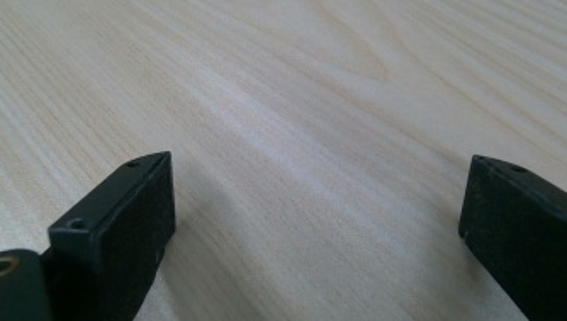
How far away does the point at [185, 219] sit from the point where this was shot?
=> Approximately 0.105 m.
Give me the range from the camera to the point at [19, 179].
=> Approximately 0.110 m.
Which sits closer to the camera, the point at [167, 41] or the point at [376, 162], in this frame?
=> The point at [376, 162].
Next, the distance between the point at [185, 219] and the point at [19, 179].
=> Approximately 0.053 m.
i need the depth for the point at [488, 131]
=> Approximately 0.118 m.
